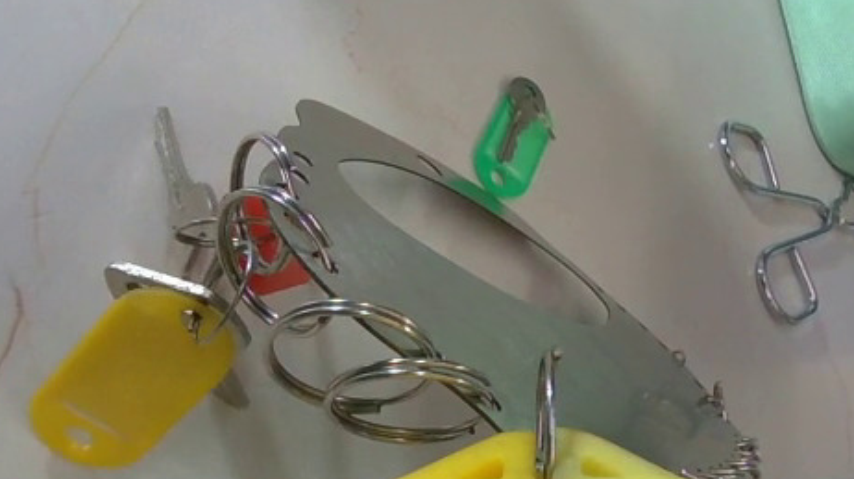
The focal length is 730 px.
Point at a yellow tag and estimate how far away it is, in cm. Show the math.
Position in the image: (111, 387)
Opposite edges: (86, 333), (175, 422)
Size in the image = √((175 − 86)² + (422 − 333)²) = 126 px
Actual size ≈ 2.3 cm
Depth = focal length × actual size ÷ size in the image = 730 × 2.3 ÷ 126 = 13.3 cm
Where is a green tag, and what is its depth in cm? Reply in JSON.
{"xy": [514, 147], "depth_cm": 24.8}
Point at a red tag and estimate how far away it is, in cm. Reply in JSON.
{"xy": [278, 267], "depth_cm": 14.7}
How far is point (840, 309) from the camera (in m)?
0.397
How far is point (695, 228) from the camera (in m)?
0.318
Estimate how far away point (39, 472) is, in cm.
13.3
